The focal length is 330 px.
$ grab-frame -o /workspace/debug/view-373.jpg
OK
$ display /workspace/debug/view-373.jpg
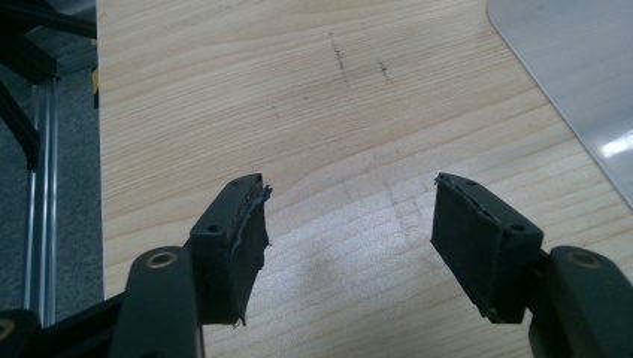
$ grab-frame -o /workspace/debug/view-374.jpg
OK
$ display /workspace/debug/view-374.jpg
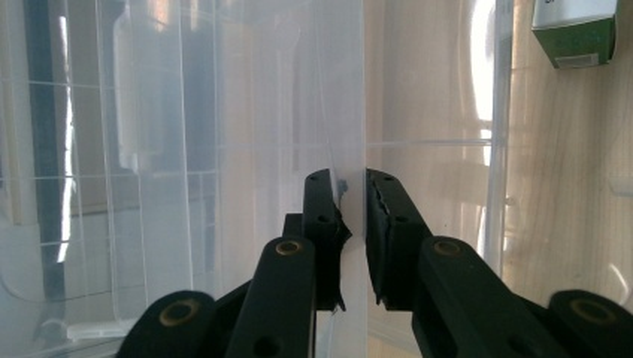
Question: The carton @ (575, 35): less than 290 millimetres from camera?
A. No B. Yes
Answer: B

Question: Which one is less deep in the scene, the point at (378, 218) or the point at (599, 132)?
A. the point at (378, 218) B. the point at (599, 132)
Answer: A

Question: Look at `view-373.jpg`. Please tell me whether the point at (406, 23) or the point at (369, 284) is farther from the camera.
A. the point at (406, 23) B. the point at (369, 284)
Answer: A

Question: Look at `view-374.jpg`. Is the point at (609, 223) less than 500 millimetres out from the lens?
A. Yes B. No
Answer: A

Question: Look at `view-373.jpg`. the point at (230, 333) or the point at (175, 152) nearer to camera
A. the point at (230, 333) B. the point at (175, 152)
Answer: A

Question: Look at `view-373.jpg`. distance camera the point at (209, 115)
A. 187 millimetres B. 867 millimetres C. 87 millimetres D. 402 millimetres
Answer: A

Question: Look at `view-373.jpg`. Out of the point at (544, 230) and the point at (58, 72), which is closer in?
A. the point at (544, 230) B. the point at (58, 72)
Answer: A

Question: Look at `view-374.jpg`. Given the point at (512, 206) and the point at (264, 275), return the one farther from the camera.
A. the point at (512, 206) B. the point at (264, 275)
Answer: A

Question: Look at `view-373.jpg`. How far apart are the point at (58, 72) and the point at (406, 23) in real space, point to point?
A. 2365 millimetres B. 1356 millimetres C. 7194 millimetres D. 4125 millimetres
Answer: B

